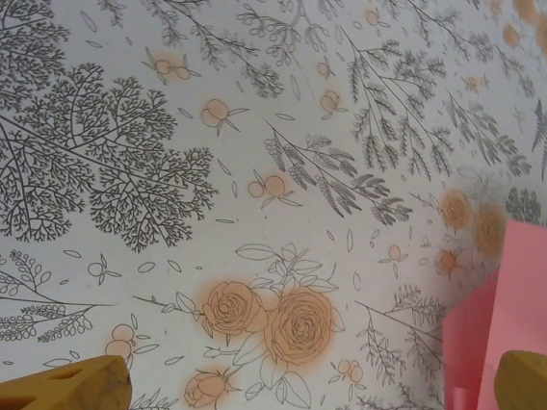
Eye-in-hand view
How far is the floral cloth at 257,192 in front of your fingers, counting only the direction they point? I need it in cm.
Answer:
11.7 cm ahead.
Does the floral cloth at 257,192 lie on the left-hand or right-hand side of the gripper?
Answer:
Left, as far as I can tell.
